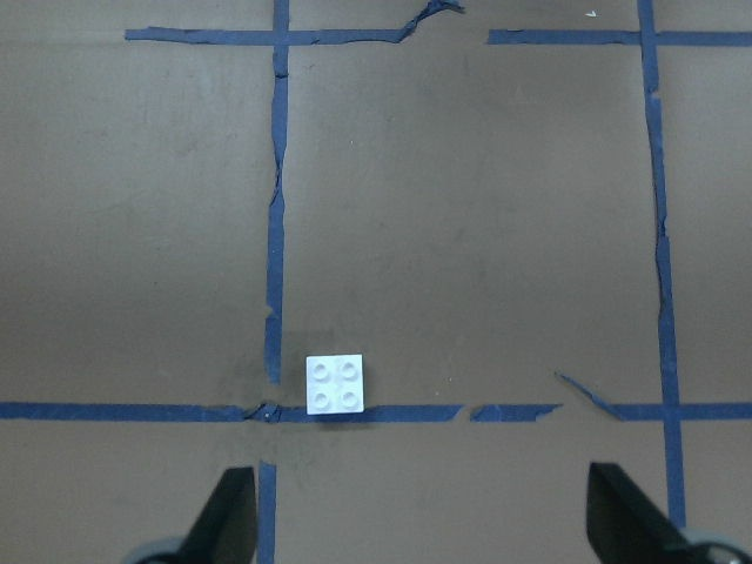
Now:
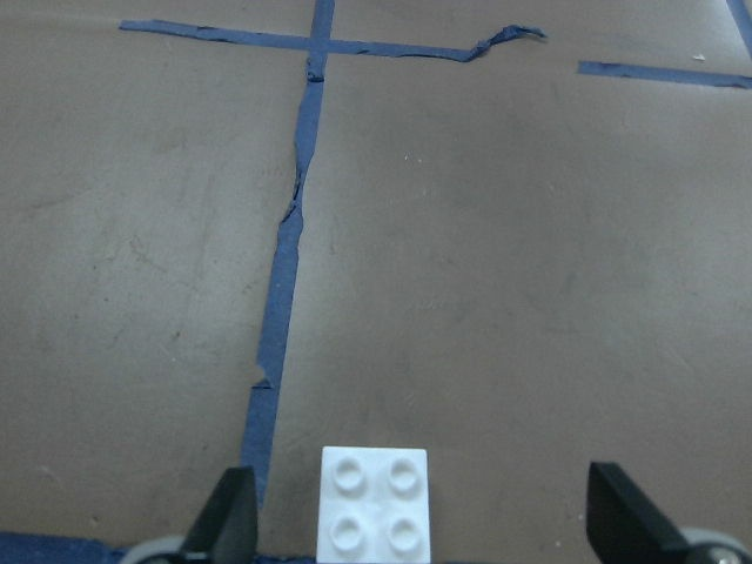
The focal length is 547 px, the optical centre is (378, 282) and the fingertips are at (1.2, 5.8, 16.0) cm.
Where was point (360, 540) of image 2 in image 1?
[328, 403]
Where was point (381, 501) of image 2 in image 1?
[337, 383]
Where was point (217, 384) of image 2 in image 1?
[245, 319]
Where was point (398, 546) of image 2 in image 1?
[346, 405]
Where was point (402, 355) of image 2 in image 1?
[352, 293]
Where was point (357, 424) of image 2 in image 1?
[327, 336]
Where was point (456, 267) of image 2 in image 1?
[386, 229]
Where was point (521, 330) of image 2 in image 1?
[425, 270]
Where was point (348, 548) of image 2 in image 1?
[322, 406]
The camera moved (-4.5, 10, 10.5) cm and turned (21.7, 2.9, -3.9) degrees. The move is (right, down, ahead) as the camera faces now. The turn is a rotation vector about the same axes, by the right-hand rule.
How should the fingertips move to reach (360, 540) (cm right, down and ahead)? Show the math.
Same point in image 1: (328, 403)
Lens distortion: small
With the camera's turn undone = (328, 403) rotated by (-21.7, -2.9, 3.9) degrees = (270, 649)
Parallax in y = 649 − 540 = 109 px
Pixels from centre = 649 − 282 = 367 px
Depth = (focal length × move down − pixels from centre × move ahead) ÷ parallax = (547 × 10 − 367 × 10.5) ÷ 109 = (5470 − 3853.5) ÷ 109 = 1616.5 ÷ 109 = 14.8 cm
Right of the camera = (x − centre x) × depth ÷ focal length = (360 − 378) × 14.8 ÷ 547 = -0.5 cm
Down from the camera = (y − centre y) × depth ÷ focal length = (540 − 282) × 14.8 ÷ 547 = 7.0 cm
Offset = (right, down, depth) − fingertips = (-0.5, 7.0, 14.8) − (1.2, 5.8, 16.0) = (-1.7, 1.2, -1.2) cm
Between the fingers? maybe
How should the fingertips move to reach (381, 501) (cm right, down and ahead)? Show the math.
Same point in image 1: (337, 383)
Lens distortion: small
With the camera's turn undone = (337, 383) rotated by (-21.7, -2.9, 3.9) degrees = (284, 622)
Parallax in y = 622 − 501 = 121 px
Pixels from centre = 622 − 282 = 340 px
Depth = (focal length × move down − pixels from centre × move ahead) ÷ parallax = (547 × 10 − 340 × 10.5) ÷ 121 = (5470 − 3570) ÷ 121 = 1900 ÷ 121 = 15.7 cm
Right of the camera = (x − centre x) × depth ÷ focal length = (381 − 378) × 15.7 ÷ 547 = 0.1 cm
Down from the camera = (y − centre y) × depth ÷ focal length = (501 − 282) × 15.7 ÷ 547 = 6.3 cm
Offset = (right, down, depth) − fingertips = (0.1, 6.3, 15.7) − (1.2, 5.8, 16.0) = (-1.1, 0.5, -0.3) cm
Between the fingers? yes
